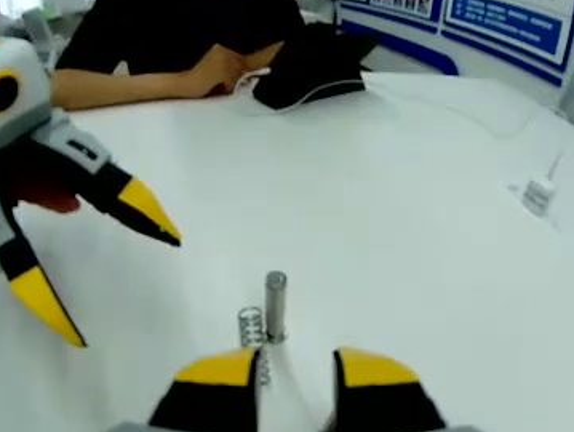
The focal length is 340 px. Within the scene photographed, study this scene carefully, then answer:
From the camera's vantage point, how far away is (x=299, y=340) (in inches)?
8.18

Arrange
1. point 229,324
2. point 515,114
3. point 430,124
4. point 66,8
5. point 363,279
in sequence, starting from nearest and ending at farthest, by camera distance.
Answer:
point 229,324 < point 363,279 < point 430,124 < point 515,114 < point 66,8

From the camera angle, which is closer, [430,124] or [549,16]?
[430,124]

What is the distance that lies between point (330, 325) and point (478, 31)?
2.590 metres

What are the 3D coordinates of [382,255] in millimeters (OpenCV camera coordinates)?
(79, 33, 270)

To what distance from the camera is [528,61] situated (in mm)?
1599

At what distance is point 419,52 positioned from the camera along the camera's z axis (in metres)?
2.582

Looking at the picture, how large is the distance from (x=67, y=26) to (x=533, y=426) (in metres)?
4.842

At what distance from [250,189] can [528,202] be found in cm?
32.4

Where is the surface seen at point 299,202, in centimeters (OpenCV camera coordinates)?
(1.2, -1.3, 32.3)

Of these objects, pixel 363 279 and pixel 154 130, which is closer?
pixel 363 279

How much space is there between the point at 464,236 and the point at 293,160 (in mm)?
206

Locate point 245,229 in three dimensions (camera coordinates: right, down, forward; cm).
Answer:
(-3.6, 1.2, 28.8)

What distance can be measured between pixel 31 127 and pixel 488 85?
103.6 cm

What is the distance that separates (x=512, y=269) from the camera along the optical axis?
0.841ft

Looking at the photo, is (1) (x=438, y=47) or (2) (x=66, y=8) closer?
(1) (x=438, y=47)

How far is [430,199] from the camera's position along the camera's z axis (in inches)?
13.30

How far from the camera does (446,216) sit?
314 millimetres

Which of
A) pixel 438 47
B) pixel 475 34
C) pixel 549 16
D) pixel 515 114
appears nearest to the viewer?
pixel 515 114

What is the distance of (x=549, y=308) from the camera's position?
219 millimetres

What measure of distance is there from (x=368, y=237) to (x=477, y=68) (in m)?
2.482

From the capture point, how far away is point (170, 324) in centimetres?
21.0

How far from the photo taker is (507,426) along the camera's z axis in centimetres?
14.8
